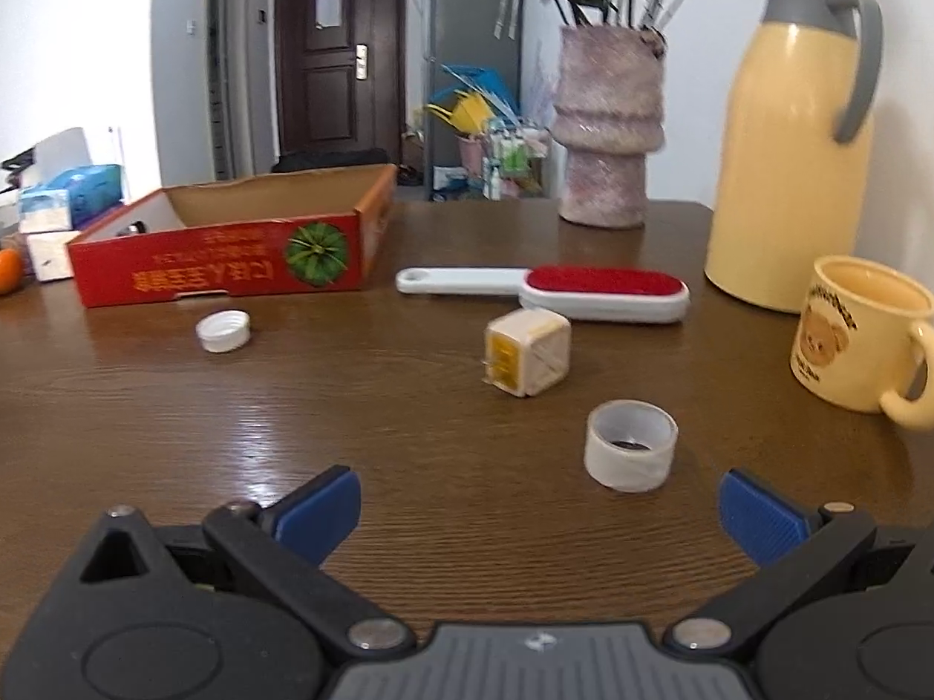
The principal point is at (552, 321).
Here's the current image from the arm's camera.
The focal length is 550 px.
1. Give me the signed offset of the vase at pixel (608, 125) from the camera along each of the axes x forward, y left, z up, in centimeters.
[57.5, -7.1, 23.8]
